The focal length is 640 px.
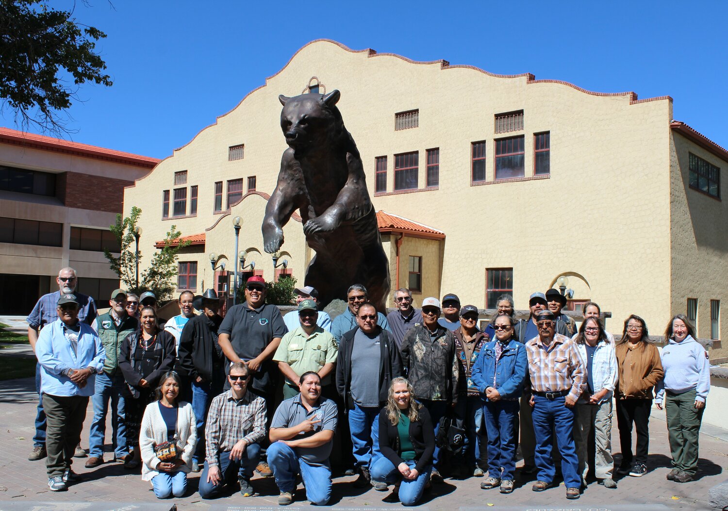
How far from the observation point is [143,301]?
6598mm

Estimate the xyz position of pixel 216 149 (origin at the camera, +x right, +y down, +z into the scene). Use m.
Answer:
(-7.01, -5.04, 30.70)

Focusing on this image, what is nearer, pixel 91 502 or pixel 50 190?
pixel 91 502

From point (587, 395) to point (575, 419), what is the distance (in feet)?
0.78

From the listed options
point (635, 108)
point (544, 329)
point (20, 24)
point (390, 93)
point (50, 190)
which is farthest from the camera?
point (50, 190)

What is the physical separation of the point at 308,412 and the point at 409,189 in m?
19.5

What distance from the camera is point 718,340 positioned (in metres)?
21.5

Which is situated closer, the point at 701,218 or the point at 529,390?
the point at 529,390

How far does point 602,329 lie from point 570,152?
15506mm

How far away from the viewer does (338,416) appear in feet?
19.3

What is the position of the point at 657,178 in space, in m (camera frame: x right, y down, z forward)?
(8.68, -2.26, 19.05)

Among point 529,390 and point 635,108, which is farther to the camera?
point 635,108

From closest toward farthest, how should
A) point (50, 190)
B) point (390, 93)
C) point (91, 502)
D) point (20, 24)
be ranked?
point (91, 502) → point (20, 24) → point (390, 93) → point (50, 190)

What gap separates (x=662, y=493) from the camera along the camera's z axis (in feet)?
18.7

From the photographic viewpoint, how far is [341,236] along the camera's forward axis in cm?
637

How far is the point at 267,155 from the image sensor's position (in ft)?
93.0

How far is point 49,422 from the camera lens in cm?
552

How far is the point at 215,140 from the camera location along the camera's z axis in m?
30.8

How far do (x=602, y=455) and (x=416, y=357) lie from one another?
2027 millimetres

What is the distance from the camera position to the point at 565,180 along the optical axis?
20.7m

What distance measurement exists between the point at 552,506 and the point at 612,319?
1548 centimetres

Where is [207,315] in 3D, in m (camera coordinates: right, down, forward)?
(-1.58, 0.60, 6.53)

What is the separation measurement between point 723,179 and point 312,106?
2141 centimetres
